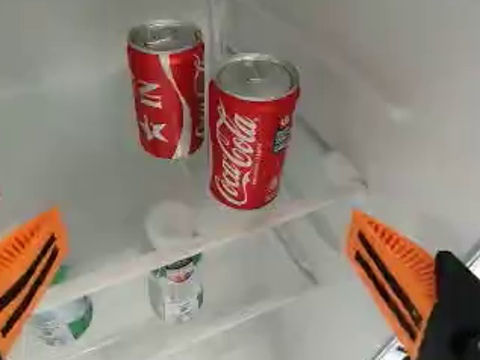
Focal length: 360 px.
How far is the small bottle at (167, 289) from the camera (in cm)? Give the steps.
True size: about 5.1 cm
Edge pixels: (148, 290), (201, 288)
Apparent size = sqrt((201 - 148)^2 + (290 - 288)^2) = 53 px
Depth = focal length * true size / apparent size = 360 * 5.1 / 53 = 34.6 cm
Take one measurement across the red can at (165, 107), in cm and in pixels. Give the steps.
True size: about 11.0 cm
Edge pixels: (165, 20), (165, 158)
Apparent size = 158 - 20 = 138 px
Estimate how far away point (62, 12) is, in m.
0.380
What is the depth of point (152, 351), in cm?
36.4
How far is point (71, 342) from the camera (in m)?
0.362
